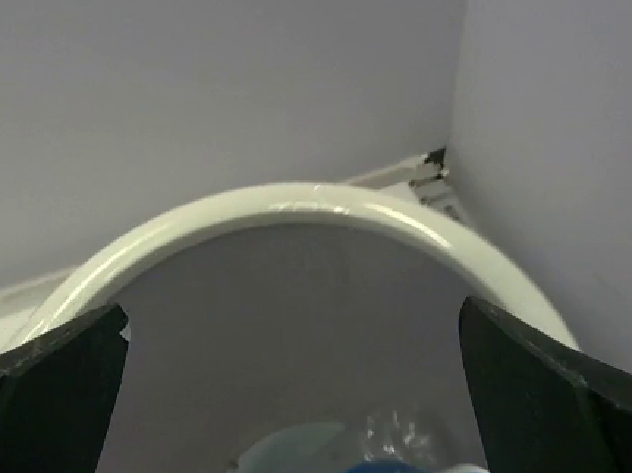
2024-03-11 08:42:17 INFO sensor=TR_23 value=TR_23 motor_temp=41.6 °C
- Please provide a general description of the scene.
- The view looks over a rounded container with a pale rim and a grey interior, placed near the corner of two plain walls. Dark gripper fingers enter from the left and right edges. Partly visible items, including something blue and some clear material, appear at the bottom.
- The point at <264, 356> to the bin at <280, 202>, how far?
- That's roughly 118 millimeters.
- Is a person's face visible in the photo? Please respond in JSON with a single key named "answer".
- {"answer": "no"}
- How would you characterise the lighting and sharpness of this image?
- Dim and somewhat blurry.
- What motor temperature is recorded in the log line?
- 41.6 °C
